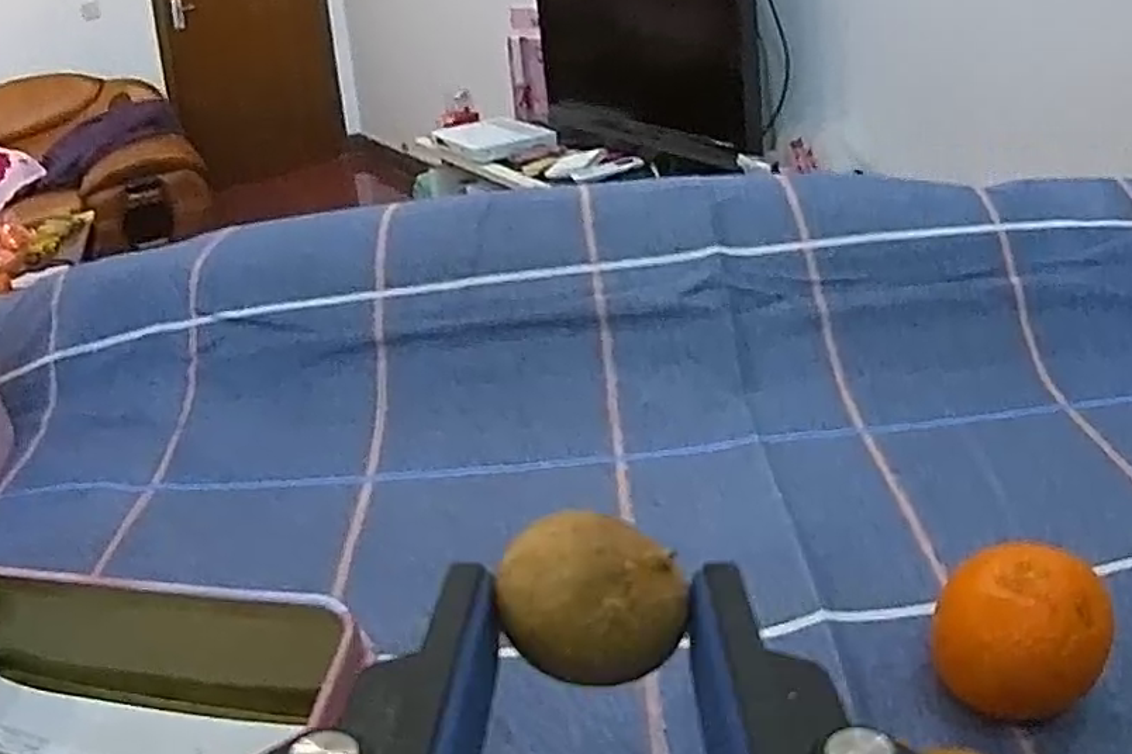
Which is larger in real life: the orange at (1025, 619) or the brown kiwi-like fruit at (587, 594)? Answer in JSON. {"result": "orange"}
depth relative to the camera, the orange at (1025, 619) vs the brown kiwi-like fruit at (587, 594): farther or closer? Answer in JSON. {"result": "farther"}
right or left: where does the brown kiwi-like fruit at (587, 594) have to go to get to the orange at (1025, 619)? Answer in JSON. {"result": "right"}
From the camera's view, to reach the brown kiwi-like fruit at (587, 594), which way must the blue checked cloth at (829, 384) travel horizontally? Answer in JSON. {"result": "left"}
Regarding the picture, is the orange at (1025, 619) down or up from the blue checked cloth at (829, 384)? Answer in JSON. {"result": "down"}
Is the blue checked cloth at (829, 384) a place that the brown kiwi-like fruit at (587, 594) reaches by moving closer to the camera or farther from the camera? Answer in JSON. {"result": "farther"}
